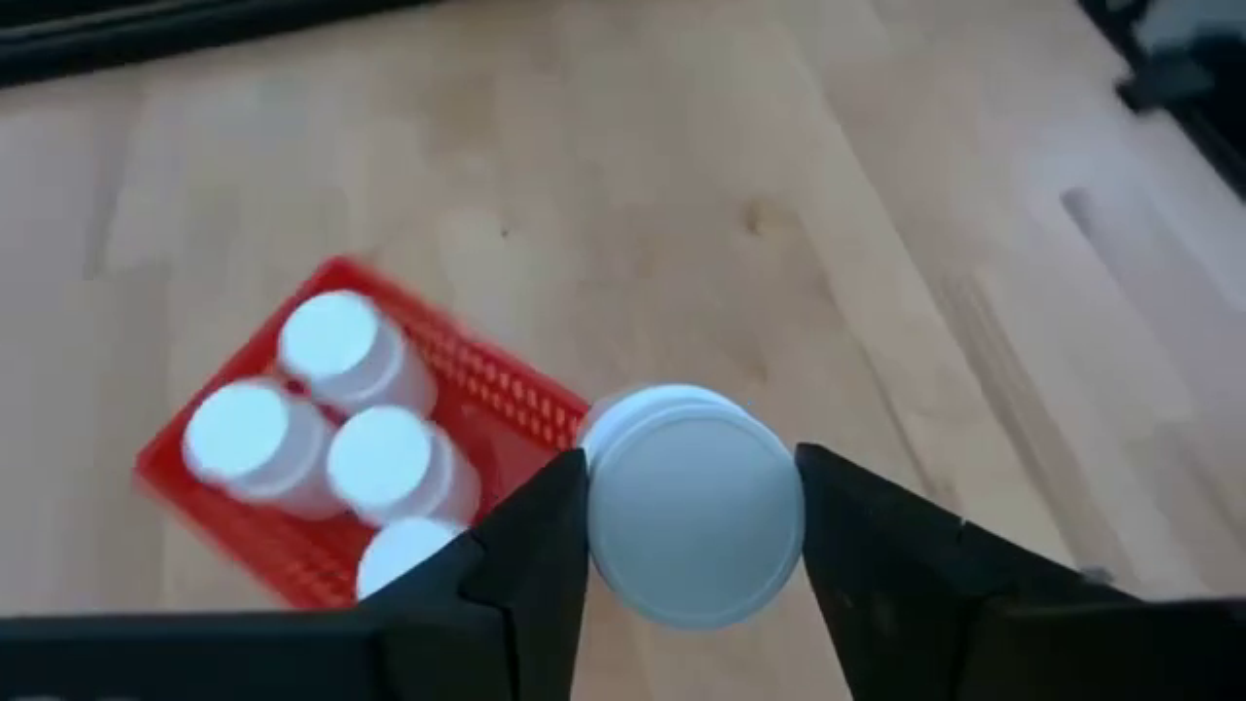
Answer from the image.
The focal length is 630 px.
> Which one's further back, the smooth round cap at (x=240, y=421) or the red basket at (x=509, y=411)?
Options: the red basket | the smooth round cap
the red basket
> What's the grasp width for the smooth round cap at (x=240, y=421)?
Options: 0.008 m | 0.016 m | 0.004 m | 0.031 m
0.031 m
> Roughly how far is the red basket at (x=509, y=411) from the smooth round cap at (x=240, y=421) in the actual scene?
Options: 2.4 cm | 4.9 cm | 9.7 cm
9.7 cm
